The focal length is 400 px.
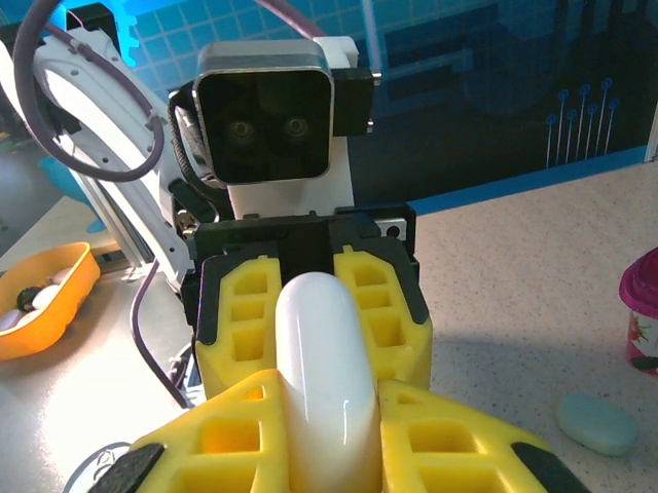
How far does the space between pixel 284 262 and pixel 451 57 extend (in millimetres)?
615

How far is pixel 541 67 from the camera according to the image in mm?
663

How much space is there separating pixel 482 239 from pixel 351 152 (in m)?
0.273

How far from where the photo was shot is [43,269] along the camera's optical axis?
79.3 centimetres

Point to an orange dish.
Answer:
(41, 298)

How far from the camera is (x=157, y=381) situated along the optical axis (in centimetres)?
54.0

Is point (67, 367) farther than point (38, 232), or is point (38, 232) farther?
point (38, 232)

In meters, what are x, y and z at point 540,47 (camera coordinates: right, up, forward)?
(0.340, 0.329, 0.645)

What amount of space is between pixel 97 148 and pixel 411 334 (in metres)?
0.370

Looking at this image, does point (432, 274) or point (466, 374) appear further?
point (432, 274)

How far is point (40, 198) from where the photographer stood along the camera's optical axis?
2.663 metres

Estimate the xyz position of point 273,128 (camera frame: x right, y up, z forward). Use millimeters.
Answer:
(-18, 39, 129)

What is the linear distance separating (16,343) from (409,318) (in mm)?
717

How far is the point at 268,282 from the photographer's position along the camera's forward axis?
5.09 inches

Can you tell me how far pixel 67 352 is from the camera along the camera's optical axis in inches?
24.94

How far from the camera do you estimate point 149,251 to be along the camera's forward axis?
0.772 metres

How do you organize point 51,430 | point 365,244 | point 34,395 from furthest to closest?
point 34,395, point 51,430, point 365,244

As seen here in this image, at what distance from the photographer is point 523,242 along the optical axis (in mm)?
598
